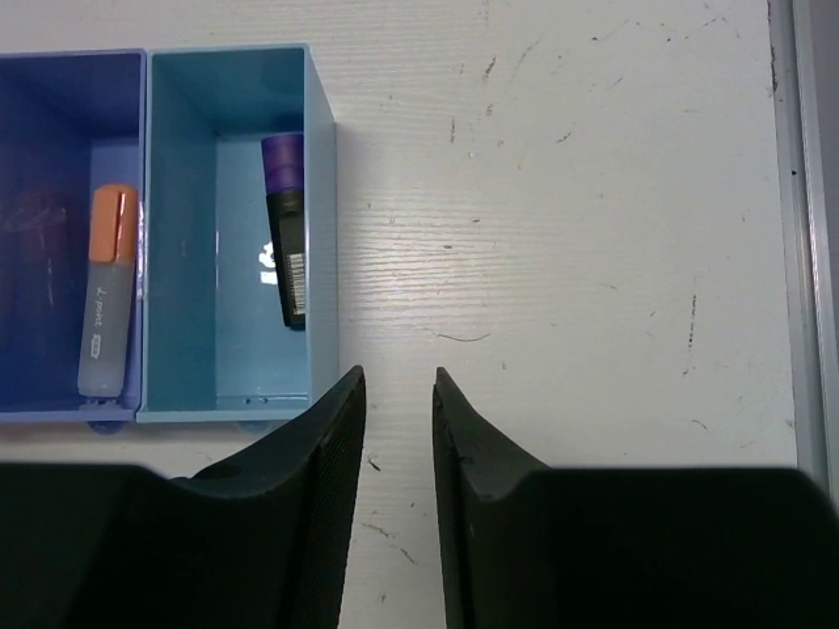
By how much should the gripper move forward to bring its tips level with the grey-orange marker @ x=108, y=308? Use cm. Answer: The approach depth from the fingertips to the grey-orange marker @ x=108, y=308 is about 9.8 centimetres.
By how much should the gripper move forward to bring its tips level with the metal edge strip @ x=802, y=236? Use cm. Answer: The approach depth from the fingertips to the metal edge strip @ x=802, y=236 is about 14.0 centimetres.
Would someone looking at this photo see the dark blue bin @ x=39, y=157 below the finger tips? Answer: No.
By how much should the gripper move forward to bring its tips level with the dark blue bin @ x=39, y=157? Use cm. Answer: The approach depth from the fingertips to the dark blue bin @ x=39, y=157 is about 14.5 centimetres.
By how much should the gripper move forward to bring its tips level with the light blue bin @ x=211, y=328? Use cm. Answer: The approach depth from the fingertips to the light blue bin @ x=211, y=328 is about 9.4 centimetres.
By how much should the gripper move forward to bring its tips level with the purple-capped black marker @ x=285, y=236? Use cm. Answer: The approach depth from the fingertips to the purple-capped black marker @ x=285, y=236 is about 12.7 centimetres.
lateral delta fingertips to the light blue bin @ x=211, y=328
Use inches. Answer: Centering the tool tip on the light blue bin @ x=211, y=328 calls for a sideways translation of 4.3 inches to the left.
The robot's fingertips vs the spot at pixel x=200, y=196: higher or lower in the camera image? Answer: In the camera image, the robot's fingertips appear lower than the spot at pixel x=200, y=196.
